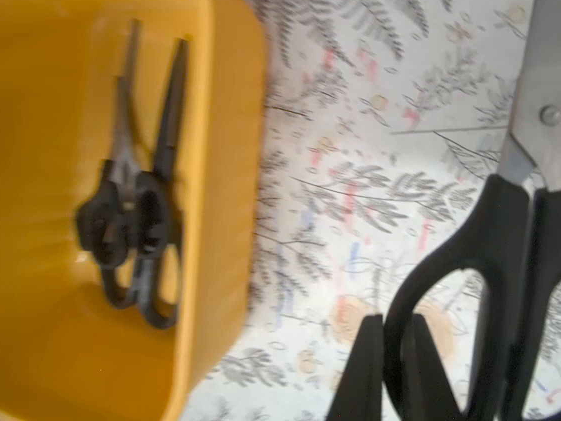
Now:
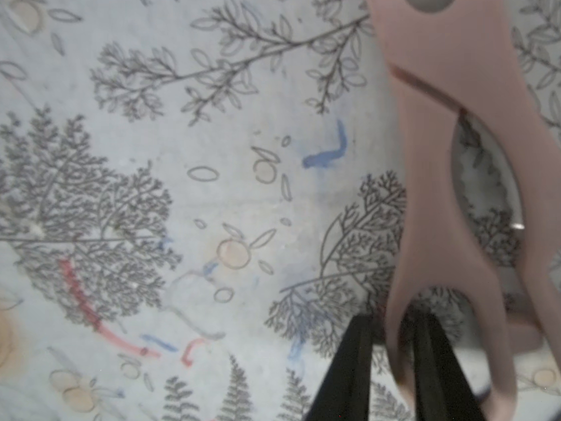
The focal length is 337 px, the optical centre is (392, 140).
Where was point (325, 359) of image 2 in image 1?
out of view
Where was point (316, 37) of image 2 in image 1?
out of view
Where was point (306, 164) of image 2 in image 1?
out of view
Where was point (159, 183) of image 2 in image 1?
out of view
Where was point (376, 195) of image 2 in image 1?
out of view
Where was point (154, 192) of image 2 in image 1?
out of view
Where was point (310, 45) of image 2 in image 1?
out of view
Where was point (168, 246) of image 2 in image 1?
out of view
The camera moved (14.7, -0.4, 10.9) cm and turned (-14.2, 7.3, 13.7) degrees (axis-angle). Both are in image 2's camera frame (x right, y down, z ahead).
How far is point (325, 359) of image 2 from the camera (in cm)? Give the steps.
Same point in image 1: out of view, so can't triangulate
Depth by eye ≈ 10.1 cm
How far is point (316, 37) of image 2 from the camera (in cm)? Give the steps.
Same point in image 1: out of view, so can't triangulate
Depth by eye ≈ 7.7 cm
